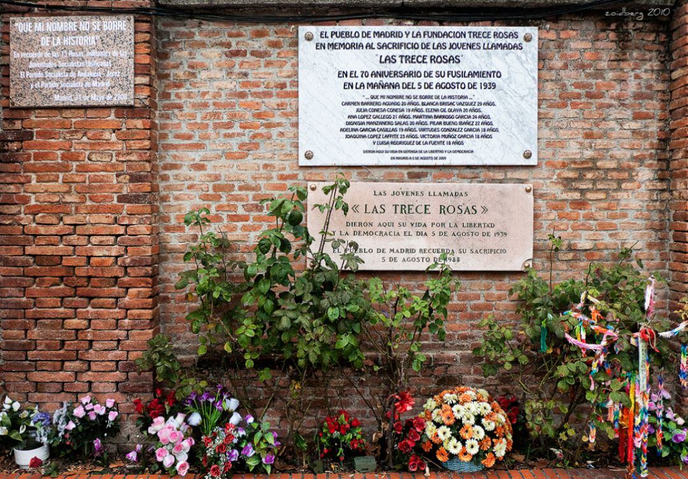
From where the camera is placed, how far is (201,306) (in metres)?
3.98

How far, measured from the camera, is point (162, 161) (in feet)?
13.8

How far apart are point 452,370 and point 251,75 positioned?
290 cm

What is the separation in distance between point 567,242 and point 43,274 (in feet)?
13.7

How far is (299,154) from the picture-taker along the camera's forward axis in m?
4.16

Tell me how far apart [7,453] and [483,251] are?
400 centimetres

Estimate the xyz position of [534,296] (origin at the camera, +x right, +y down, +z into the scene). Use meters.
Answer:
(1.45, 0.43, 3.95)

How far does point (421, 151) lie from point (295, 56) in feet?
4.17

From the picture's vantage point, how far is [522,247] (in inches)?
164

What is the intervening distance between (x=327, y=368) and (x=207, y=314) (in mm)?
982

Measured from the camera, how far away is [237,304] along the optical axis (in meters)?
4.17

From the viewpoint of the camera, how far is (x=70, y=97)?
13.1 ft

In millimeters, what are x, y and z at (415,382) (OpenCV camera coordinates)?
(579, 1169, 4230)

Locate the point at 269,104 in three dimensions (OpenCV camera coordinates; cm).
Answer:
(-60, -109, 418)

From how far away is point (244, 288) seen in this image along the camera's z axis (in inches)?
152

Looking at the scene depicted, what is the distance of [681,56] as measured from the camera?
407 cm

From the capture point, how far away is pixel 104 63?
3979 millimetres

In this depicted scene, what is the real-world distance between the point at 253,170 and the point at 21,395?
2.51m
